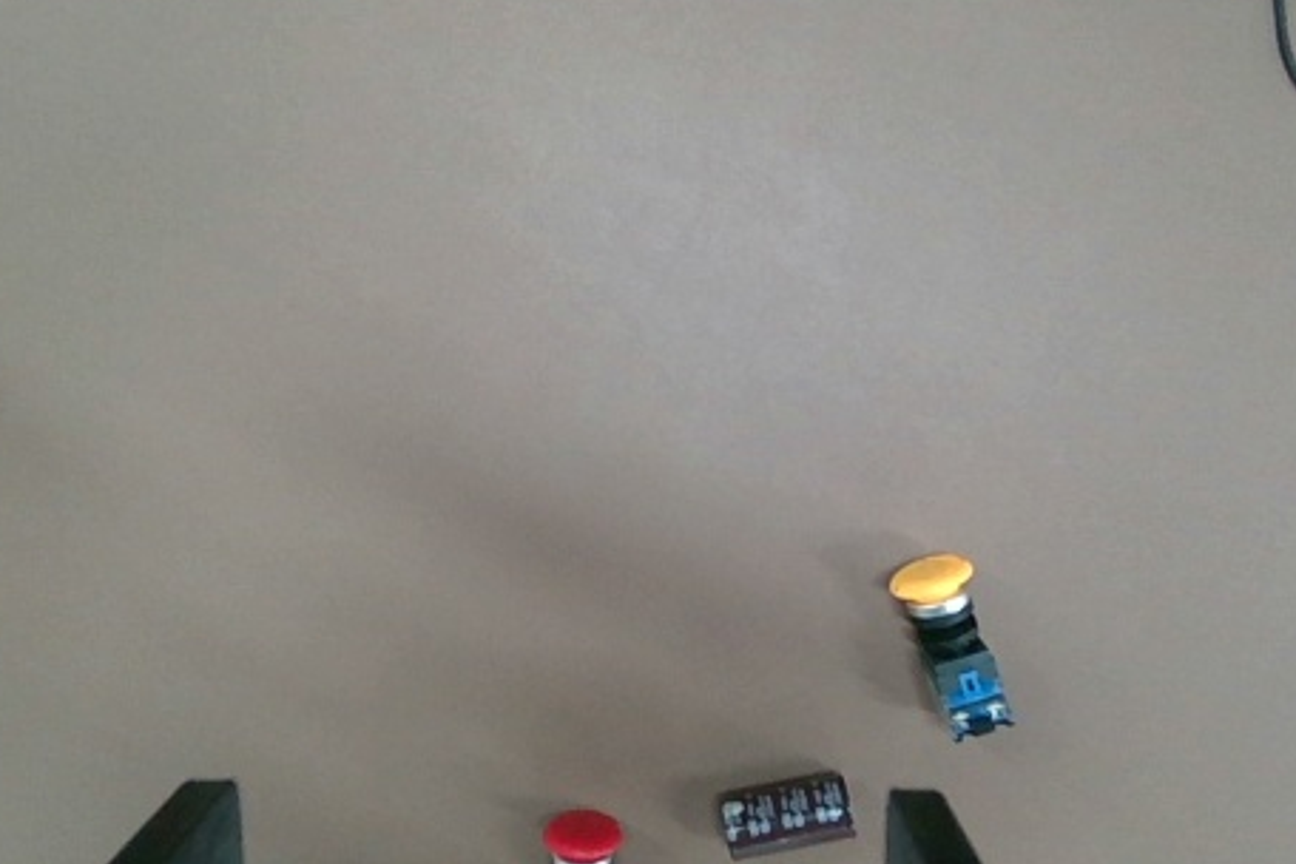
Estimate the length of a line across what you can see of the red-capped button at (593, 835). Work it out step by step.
Physical size ≈ 3.7 cm
Opposite edges: (544, 835), (621, 835)
Size in pixels = 621 - 544 = 77 px
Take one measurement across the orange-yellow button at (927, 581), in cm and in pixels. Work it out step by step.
Physical size ≈ 3.5 cm
Opposite edges: (891, 581), (967, 581)
Size in pixels = 967 - 891 = 76 px
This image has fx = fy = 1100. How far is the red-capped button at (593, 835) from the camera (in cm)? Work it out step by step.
Distance = focal length · physical size / size in pixels = 1100 · 3.7 / 77 = 52.9 cm
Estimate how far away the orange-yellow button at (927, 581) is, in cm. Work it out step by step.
Distance = focal length · physical size / size in pixels = 1100 · 3.5 / 76 = 50.7 cm
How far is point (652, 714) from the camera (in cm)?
54.7
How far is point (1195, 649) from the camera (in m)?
0.529
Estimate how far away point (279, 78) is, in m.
0.535
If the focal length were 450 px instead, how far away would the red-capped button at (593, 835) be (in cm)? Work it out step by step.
Distance = focal length · physical size / size in pixels = 450 · 3.7 / 77 = 21.6 cm
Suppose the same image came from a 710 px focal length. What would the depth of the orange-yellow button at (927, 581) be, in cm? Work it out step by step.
Distance = focal length · physical size / size in pixels = 710 · 3.5 / 76 = 32.7 cm
